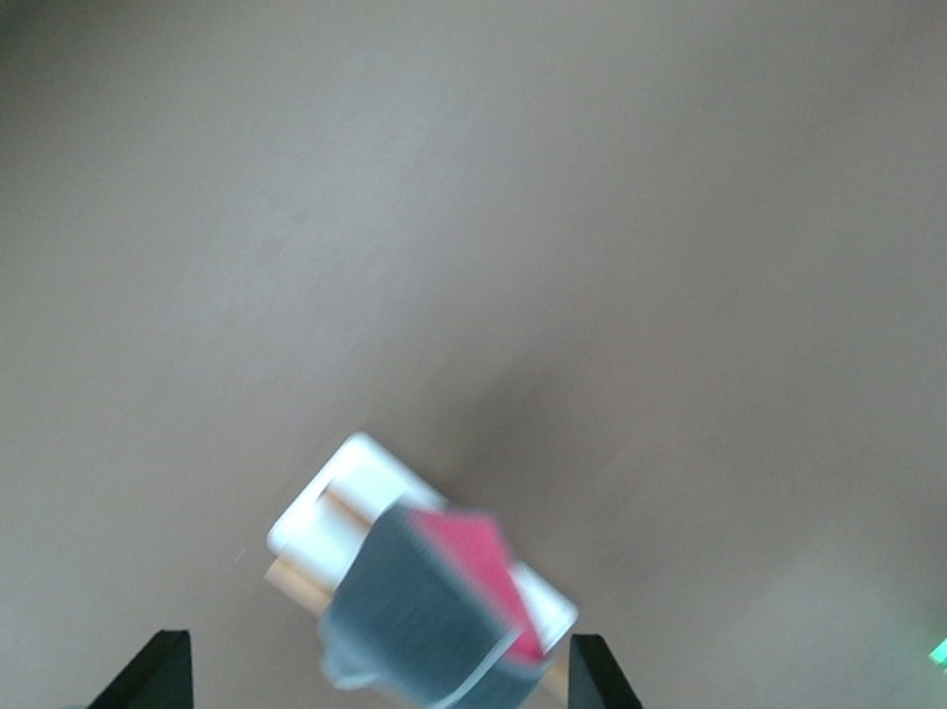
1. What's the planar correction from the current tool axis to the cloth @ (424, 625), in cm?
1.0 to the right, then 3.9 down
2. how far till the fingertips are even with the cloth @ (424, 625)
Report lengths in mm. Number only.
98
